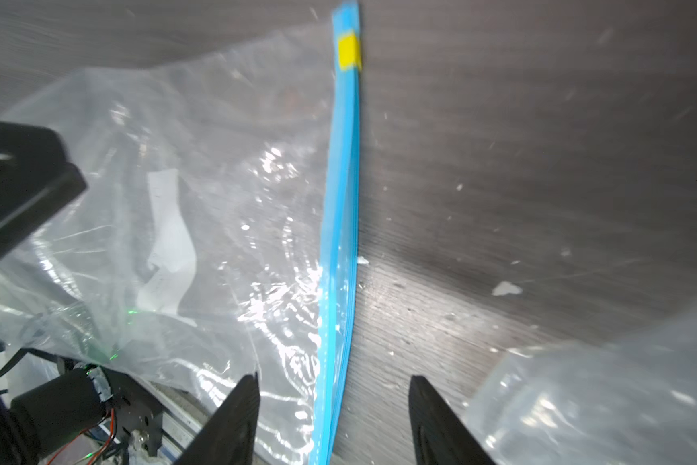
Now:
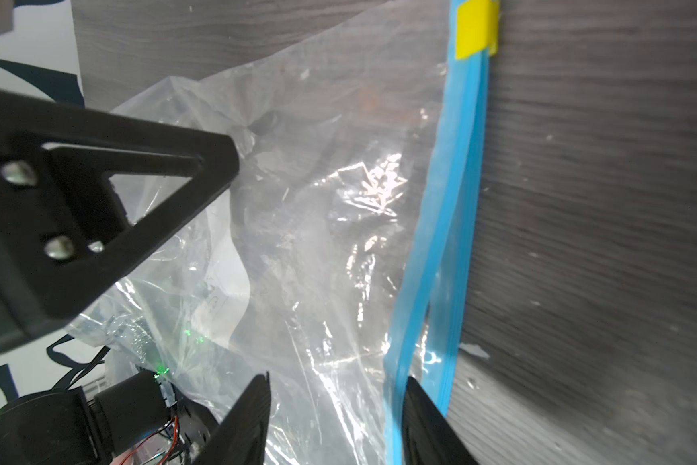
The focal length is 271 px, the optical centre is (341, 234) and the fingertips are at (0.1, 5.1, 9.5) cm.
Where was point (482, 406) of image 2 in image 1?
[369, 299]
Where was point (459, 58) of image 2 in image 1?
[342, 70]
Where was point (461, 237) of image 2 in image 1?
[351, 184]
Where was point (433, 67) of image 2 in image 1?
[327, 72]
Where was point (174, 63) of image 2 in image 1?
[109, 57]
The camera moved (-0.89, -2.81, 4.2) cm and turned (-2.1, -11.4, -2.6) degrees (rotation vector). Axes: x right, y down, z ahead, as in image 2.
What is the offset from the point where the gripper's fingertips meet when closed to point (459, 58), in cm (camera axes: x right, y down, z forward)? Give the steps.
Same point in image 1: (342, 70)
Lens distortion: small
Corrected for the turn = (342, 70) rotated by (2.1, 11.4, 2.6) degrees = (405, 53)
Parallax in x = 405 − 459 = -54 px
Pixels from centre = 405 − 341 = 64 px
Depth = (focal length × move right − pixels from centre × move ahead) ÷ parallax = (271 × (-0.89) − 64 × 4.2) ÷ (-54) = (-241.19 − 268.8) ÷ (-54) = -509.99 ÷ (-54) = 9.4 cm
Right of the camera ≈ 4.2 cm
Down from the camera ≈ -5.7 cm
Offset = (right, down, depth) − fingertips = (4.2, -5.7, 9.4) − (0.1, 5.1, 9.5) = (4.1, -10.8, -0.1) cm
Would closing now pinch that exact spot? no
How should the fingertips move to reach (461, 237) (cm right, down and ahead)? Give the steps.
Same point in image 1: (351, 184)
Lens distortion: small, but non-square pixels can throw off triangulation
Estimated depth ≈ 9.8 cm
Right of the camera = (x − centre x) × depth ÷ focal length = (461 − 341) × 9.8 ÷ 271 = 4.3 cm
Down from the camera = (y − centre y) × depth ÷ focal length = (237 − 234) × 9.8 ÷ 271 = 0.1 cm
Offset = (right, down, depth) − fingertips = (4.3, 0.1, 9.8) − (0.1, 5.1, 9.5) = (4.2, -5.0, 0.3) cm
Would closing now pinch that exact spot? no
